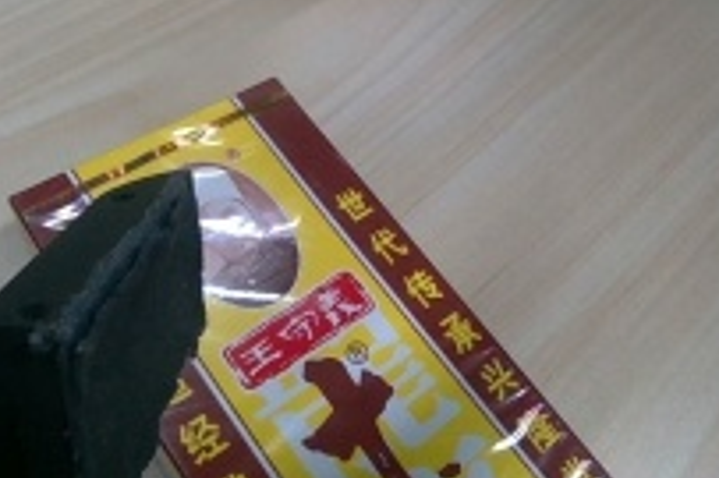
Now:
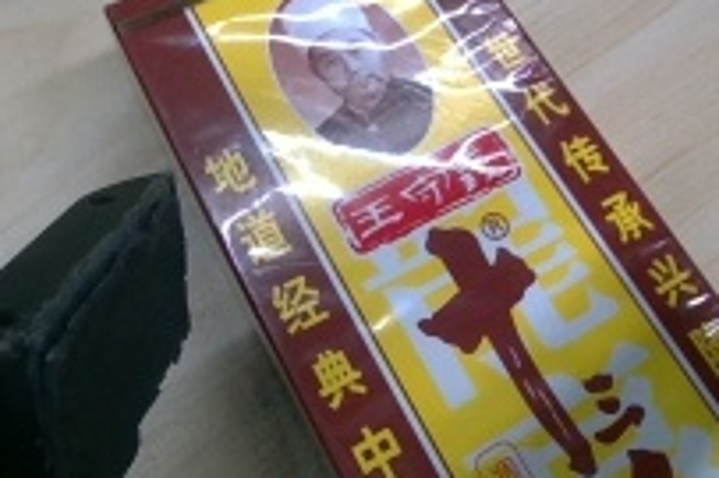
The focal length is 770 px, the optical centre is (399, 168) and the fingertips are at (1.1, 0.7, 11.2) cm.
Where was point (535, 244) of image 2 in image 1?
[391, 363]
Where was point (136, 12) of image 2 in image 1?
[40, 200]
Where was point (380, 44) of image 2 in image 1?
[251, 209]
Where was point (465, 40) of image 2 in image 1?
[320, 199]
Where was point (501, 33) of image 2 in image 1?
[349, 190]
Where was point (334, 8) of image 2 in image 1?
[211, 182]
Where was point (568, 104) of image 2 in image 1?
[407, 245]
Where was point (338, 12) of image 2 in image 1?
[214, 185]
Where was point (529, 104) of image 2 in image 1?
[376, 248]
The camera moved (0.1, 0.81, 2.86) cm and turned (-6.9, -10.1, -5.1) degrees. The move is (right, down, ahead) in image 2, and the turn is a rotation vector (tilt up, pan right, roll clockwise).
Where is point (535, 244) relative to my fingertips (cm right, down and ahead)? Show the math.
In image 1: (391, 363)
Lens distortion: small
With the camera's turn undone = (391, 363) rotated by (6.9, 10.1, 5.1) degrees = (513, 273)
Disparity in y = 273 - 244 = 29 px
Pixels from centre = 273 - 168 = 105 px
Depth = (focal length * move down - pixels from centre * move ahead) / disparity = (770 * 0.81 - 105 * 2.86) / 29 = (623.7 - 300.3) / 29 = 323.4 / 29 = 11.2 cm
Right of the camera = (x - centre x) * depth / focal length = (535 - 399) * 11.2 / 770 = 2.0 cm
Down from the camera = (y - centre y) * depth / focal length = (244 - 168) * 11.2 / 770 = 1.1 cm
Offset = (right, down, depth) - fingertips = (2.0, 1.1, 11.2) - (1.1, 0.7, 11.2) = (0.9, 0.4, 0.0) cm
Between the fingers? yes
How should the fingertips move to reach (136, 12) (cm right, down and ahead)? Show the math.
In image 1: (40, 200)
Lens distortion: small
With the camera's turn undone = (40, 200) rotated by (6.9, 10.1, 5.1) degrees = (196, 83)
Disparity in y = 83 - 12 = 71 px
Pixels from centre = 83 - 168 = -85 px
Depth = (focal length * move down - pixels from centre * move ahead) / disparity = (770 * 0.81 - (-85) * 2.86) / 71 = (623.7 - (-243.1)) / 71 = 866.8 / 71 = 12.2 cm
Right of the camera = (x - centre x) * depth / focal length = (136 - 399) * 12.2 / 770 = -4.2 cm
Down from the camera = (y - centre y) * depth / focal length = (12 - 168) * 12.2 / 770 = -2.5 cm
Offset = (right, down, depth) - fingertips = (-4.2, -2.5, 12.2) - (1.1, 0.7, 11.2) = (-5.3, -3.2, 1.0) cm
Between the fingers? no
